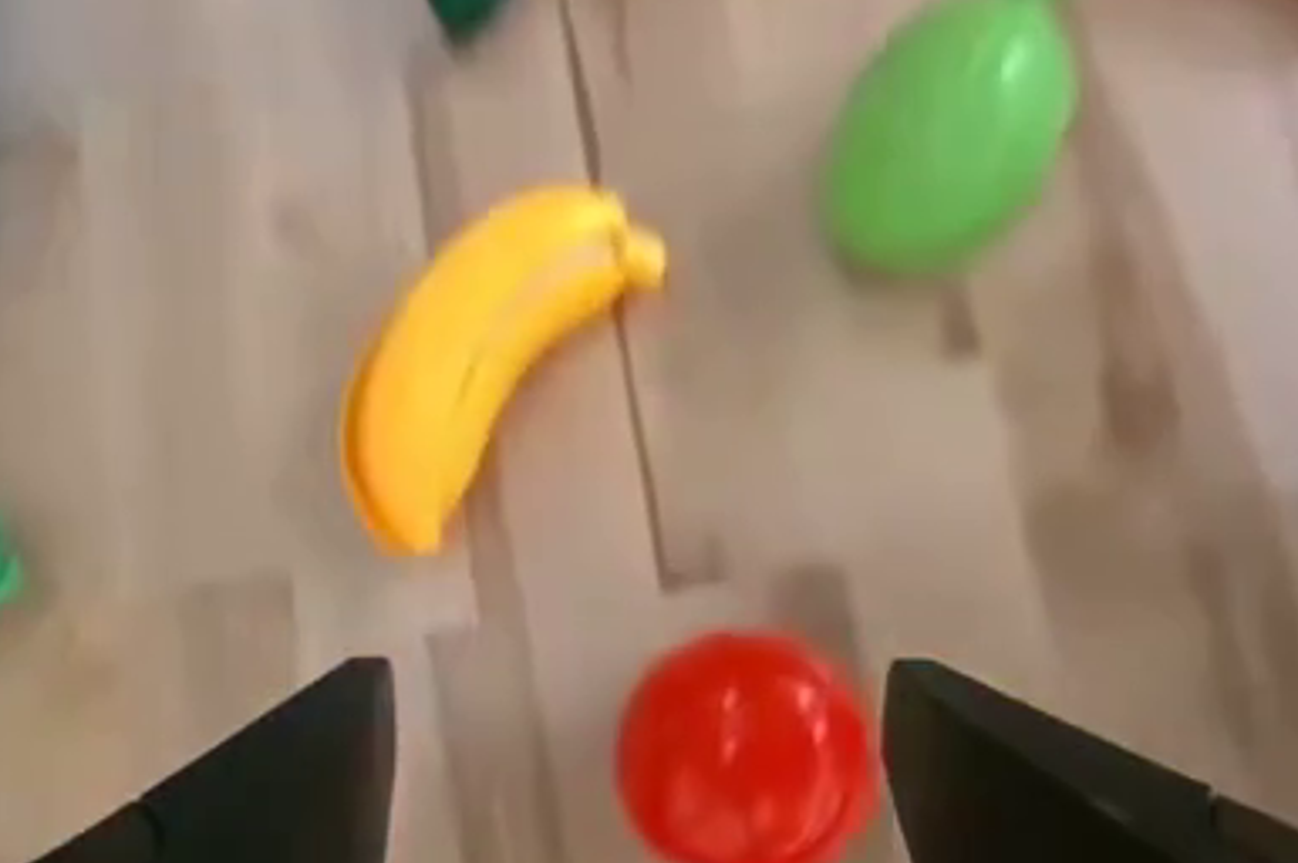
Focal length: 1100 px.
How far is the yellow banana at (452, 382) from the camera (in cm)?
25.1
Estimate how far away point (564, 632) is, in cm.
27.5
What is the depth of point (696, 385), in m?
0.274
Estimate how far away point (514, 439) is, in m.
0.276
